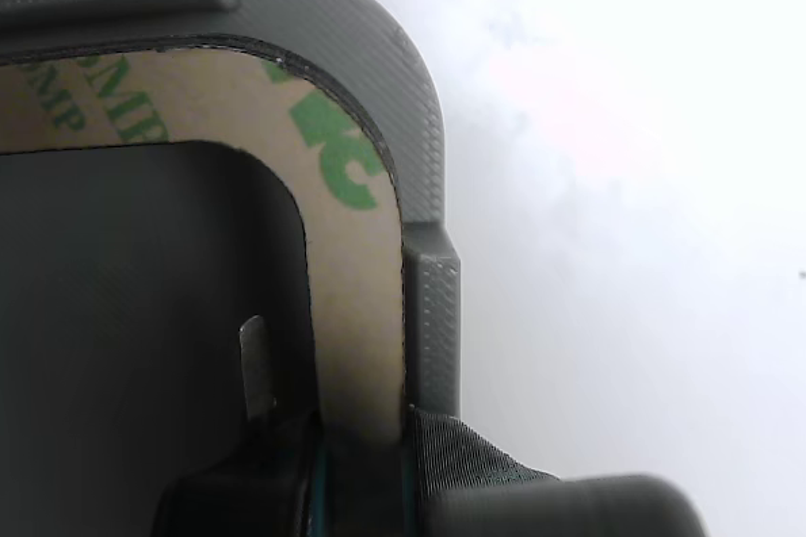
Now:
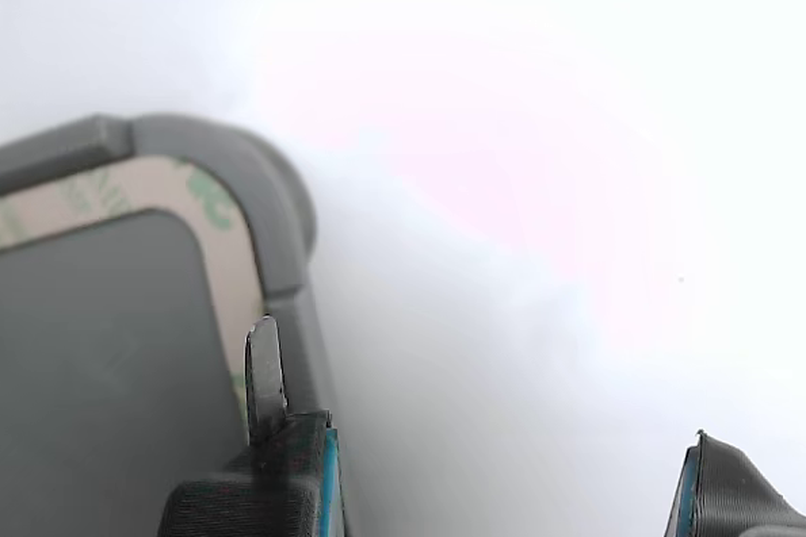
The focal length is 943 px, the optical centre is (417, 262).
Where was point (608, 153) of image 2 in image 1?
[767, 119]
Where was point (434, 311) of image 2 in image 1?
[535, 255]
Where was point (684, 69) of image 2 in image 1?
out of view
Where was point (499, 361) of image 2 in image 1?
[593, 326]
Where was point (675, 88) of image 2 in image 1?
out of view
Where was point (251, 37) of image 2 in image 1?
out of view
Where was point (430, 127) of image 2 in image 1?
[581, 38]
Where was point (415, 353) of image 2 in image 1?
[501, 299]
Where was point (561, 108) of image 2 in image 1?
[730, 55]
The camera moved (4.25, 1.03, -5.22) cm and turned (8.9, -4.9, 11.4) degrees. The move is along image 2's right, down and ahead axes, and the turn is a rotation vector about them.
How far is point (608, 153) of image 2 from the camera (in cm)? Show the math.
In image 1: (767, 119)
Lens distortion: too large to triangulate
Estimated depth ≈ 25.6 cm
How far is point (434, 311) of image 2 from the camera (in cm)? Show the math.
In image 1: (535, 255)
Lens distortion: small
With the camera's turn undone = (535, 255) rotated by (-8.9, 4.9, -11.4) degrees = (630, 371)
Disparity in x = 630 - 434 = 196 px
Pixels from centre = 630 - 417 = 213 px
Depth = (focal length * move right - pixels from centre * move ahead) / disparity = (943 * 4.25 - 213 * (-5.22)) / 196 = (4007.75 - (-1111.86)) / 196 = 5119.61 / 196 = 26.1 cm
